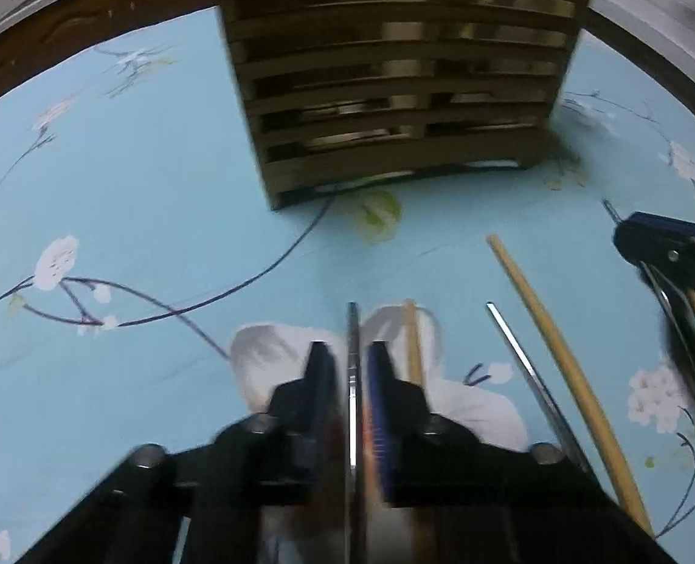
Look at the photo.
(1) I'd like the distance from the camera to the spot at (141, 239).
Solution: About 150 millimeters from the camera.
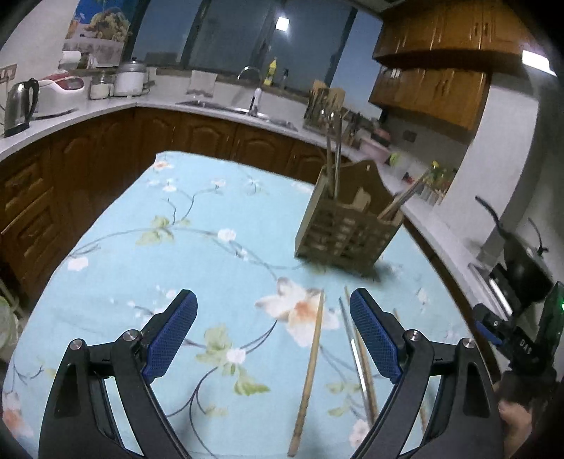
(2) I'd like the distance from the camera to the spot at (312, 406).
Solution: About 161 millimeters from the camera.
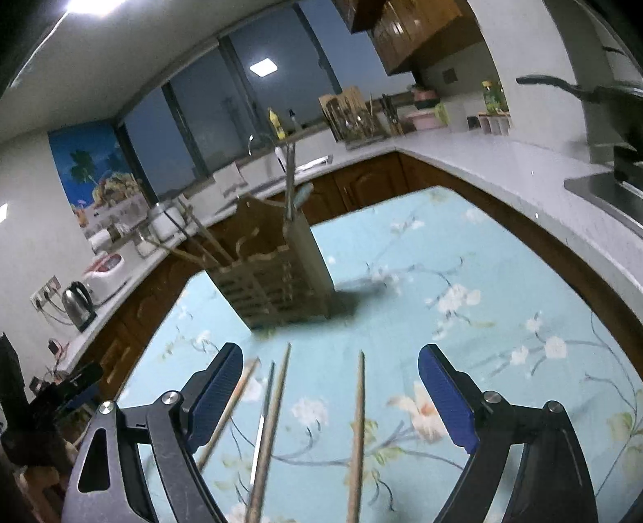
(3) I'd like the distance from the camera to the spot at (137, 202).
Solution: About 1685 millimeters from the camera.
